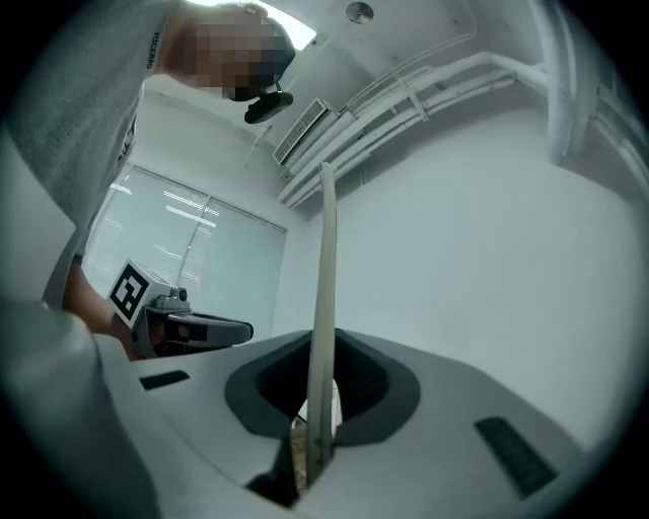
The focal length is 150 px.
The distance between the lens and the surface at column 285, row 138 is 133cm.
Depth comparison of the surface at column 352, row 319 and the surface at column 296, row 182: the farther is the surface at column 296, row 182.
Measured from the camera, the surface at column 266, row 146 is 198cm away.
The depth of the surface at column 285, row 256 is 185cm.
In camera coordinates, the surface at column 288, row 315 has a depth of 170cm.
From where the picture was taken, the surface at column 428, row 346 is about 70cm away.
